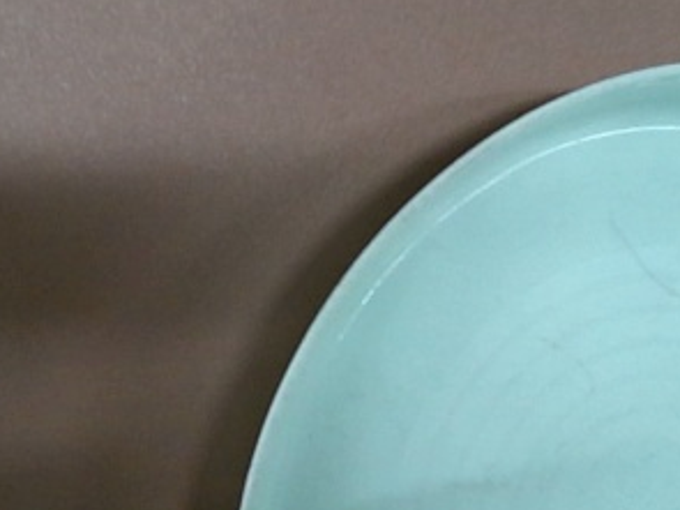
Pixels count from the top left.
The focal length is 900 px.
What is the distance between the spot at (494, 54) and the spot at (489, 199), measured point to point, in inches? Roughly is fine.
1 inch
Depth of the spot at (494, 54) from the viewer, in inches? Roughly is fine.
6 inches
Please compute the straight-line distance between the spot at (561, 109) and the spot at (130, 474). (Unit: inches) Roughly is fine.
4 inches
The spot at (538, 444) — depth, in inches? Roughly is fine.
6 inches
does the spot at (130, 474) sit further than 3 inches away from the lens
yes
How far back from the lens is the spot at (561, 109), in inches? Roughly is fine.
6 inches
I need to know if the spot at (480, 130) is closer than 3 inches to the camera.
no
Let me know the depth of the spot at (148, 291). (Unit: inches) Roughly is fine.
6 inches
